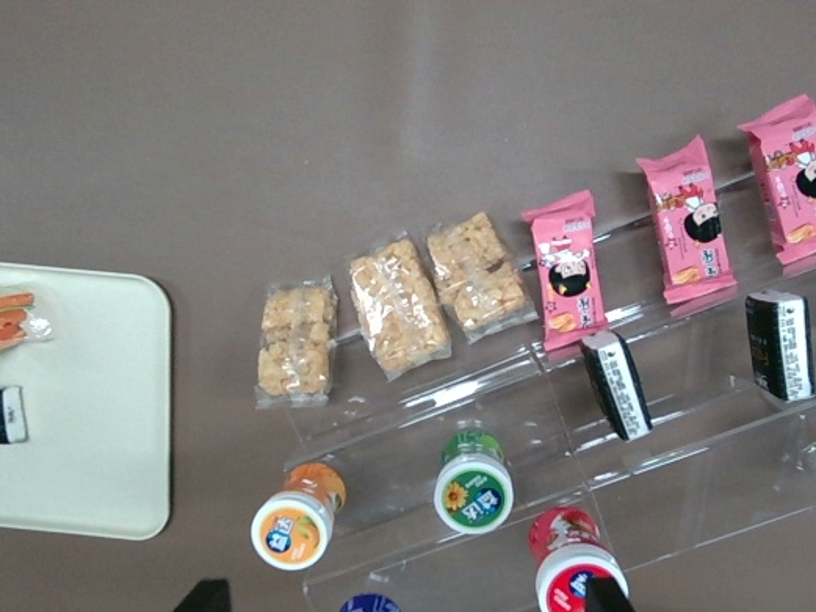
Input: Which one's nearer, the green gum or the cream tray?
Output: green gum
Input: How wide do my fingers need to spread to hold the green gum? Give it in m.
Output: 0.053
